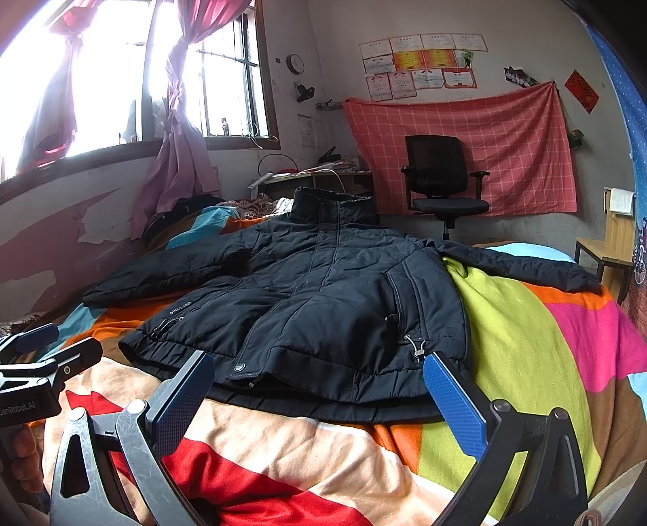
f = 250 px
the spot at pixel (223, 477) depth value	15.7 cm.
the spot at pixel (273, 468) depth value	17.1 cm.
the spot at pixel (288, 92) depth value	145.2 cm.
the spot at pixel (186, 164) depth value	83.4 cm.
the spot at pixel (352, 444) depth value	19.3 cm.
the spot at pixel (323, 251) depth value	63.1 cm.
